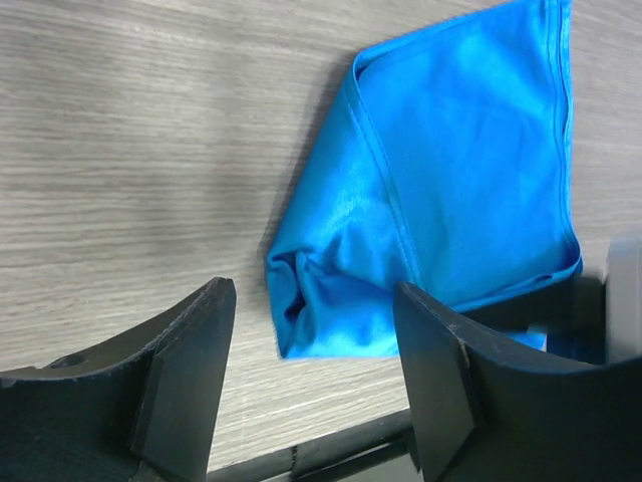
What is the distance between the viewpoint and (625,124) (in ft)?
1.066

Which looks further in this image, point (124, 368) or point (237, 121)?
point (237, 121)

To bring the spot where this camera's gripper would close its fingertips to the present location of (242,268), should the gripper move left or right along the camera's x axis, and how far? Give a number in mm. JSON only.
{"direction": "left", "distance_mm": 37}

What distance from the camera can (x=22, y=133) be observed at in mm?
143

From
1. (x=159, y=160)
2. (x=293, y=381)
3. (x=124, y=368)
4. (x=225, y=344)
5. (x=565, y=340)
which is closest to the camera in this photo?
(x=124, y=368)

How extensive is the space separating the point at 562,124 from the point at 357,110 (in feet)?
0.589

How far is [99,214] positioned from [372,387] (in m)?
0.195

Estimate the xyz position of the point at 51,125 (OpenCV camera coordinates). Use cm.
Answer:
(-10.2, -4.4, 14.6)

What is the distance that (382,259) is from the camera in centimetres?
23.1

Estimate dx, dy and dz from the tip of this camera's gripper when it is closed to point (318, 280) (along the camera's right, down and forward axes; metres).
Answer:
(0.002, 0.000, 0.048)

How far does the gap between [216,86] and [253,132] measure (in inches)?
0.98

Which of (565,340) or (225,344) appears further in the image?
(565,340)

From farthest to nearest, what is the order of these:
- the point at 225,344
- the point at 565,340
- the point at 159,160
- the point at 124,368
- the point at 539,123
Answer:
1. the point at 539,123
2. the point at 565,340
3. the point at 159,160
4. the point at 225,344
5. the point at 124,368

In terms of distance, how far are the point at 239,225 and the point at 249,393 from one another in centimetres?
9.6

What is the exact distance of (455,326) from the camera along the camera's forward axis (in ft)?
0.314

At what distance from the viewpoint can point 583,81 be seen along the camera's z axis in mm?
285

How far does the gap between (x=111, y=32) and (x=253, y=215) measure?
93 mm

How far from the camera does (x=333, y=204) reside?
0.662ft

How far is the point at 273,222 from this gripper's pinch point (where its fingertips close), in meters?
0.061

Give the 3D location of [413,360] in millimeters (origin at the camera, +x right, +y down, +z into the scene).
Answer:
(28, 36, 119)

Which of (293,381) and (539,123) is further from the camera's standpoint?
(539,123)

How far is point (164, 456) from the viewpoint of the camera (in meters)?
0.082

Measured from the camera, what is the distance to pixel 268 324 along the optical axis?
0.699 ft

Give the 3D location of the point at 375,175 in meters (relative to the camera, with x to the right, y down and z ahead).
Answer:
(0.029, -0.037, 0.215)

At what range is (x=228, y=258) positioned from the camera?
19.3 cm

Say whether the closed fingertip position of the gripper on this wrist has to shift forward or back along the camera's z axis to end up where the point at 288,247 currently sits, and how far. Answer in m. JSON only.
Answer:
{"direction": "forward", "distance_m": 0.047}
